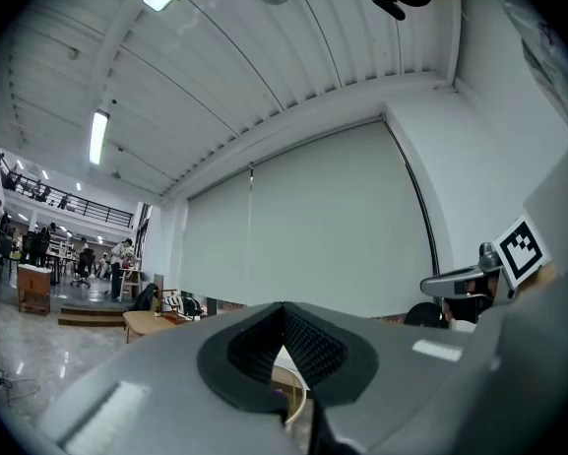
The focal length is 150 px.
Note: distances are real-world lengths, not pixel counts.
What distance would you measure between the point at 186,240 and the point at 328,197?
2568mm

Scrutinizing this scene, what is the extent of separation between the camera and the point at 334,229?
1.285 m

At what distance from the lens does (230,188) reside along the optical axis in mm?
2149

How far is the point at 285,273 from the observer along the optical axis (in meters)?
1.396

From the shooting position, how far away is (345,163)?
1384 mm

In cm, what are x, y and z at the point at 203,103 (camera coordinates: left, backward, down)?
(94.2, -131.1, -146.0)

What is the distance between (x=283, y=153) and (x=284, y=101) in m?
0.633

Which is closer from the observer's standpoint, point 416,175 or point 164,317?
point 416,175

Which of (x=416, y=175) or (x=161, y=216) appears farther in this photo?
(x=161, y=216)

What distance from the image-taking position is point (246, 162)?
204.5cm

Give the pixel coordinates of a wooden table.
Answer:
(153, 322)

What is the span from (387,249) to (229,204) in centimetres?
197.6

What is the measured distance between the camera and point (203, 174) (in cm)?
227.4

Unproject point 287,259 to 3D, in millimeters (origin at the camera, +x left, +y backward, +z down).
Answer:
(-38, -1424, 313)

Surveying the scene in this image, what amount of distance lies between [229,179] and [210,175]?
412 millimetres

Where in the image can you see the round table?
(293, 396)

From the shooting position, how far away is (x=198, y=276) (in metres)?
2.063

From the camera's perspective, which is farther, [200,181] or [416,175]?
[200,181]

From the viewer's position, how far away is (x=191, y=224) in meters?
2.516

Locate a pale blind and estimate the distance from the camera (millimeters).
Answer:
(316,227), 1367 millimeters
